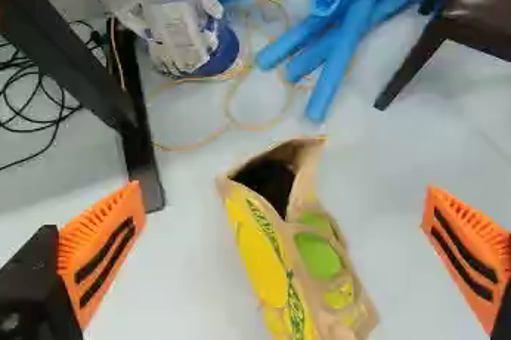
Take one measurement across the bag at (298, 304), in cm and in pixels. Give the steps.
Physical size ≈ 22.2 cm
Edges: (261, 316), (363, 285)
Size in the image = √((363 − 261)² + (316 − 285)²) = 107 px
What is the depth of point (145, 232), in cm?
85.1
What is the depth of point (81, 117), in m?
0.957
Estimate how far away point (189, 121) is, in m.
0.964
